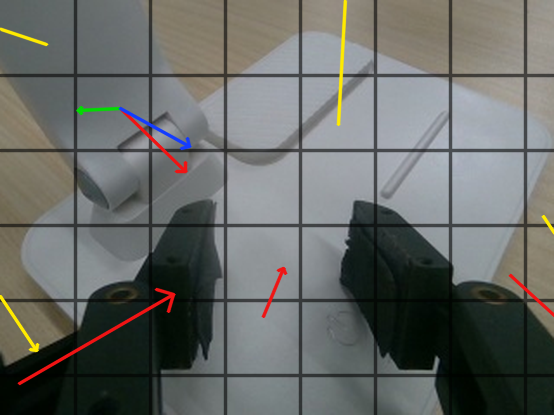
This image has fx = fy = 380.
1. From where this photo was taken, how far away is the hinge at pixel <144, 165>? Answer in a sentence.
I'd say 10.0 centimeters.
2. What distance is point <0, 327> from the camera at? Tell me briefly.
Close to 11.1 centimeters.
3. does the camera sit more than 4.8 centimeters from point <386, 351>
Yes.
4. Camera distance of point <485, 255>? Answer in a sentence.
The depth is 11.9 centimeters.
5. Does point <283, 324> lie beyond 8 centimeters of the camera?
Yes.
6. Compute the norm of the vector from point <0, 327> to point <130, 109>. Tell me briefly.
Around 8.1 centimeters, point to point.
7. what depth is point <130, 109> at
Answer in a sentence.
The camera is 9.6 centimeters from point <130, 109>.
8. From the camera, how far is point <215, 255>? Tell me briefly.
10.3 centimeters, roughly.
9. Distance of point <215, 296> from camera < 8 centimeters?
No.
